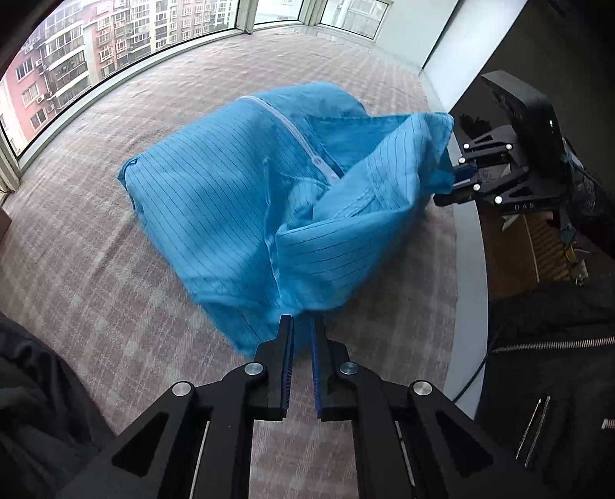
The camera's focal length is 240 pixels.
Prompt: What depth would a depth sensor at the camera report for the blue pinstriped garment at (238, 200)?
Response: Approx. 14.1 centimetres.

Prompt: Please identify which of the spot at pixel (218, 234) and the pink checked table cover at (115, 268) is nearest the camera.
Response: The spot at pixel (218, 234).

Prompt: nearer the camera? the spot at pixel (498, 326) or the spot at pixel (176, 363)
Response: The spot at pixel (176, 363).

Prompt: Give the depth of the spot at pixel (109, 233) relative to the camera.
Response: Approx. 17.0 centimetres.

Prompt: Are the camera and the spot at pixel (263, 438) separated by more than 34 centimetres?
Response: No.

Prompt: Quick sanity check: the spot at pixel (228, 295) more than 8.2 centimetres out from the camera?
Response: Yes.

